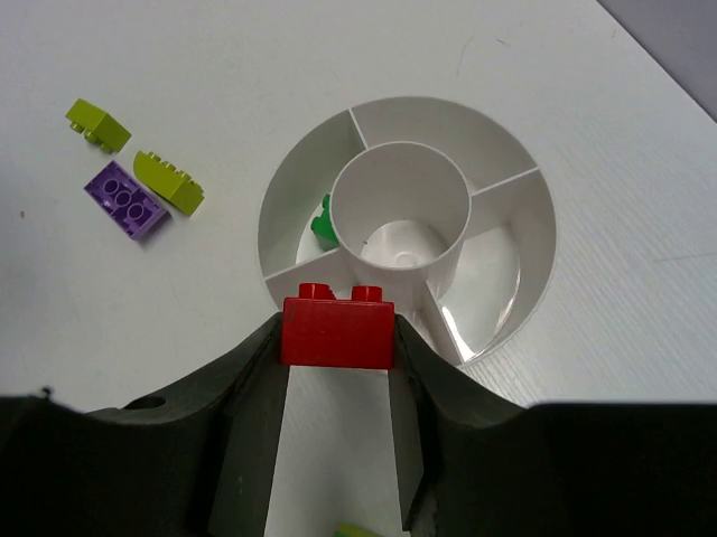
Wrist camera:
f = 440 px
Question: If your eyes travel down the frame, which of the green lego at (x=91, y=120) or the red lego at (x=332, y=332) is the final one they meet?
Answer: the red lego

Question: If you flipped this picture across its horizontal axis, on which side of the red lego at (x=332, y=332) would the green lego at (x=91, y=120) be: right or left?
Answer: left

Question: If the image is covered over from the top downward, is the red lego at (x=332, y=332) hidden before the green lego at (x=91, y=120)?
Answer: no

Question: Cutting a taut straight cable from the camera to each object, which object, the red lego at (x=332, y=332) or the green lego at (x=91, y=120), gets the longer cable?
Answer: the green lego

Question: To swap the green lego at (x=91, y=120) and the red lego at (x=332, y=332), which way should someone at the camera slide the red lego at (x=332, y=332), right or left?
Answer: left

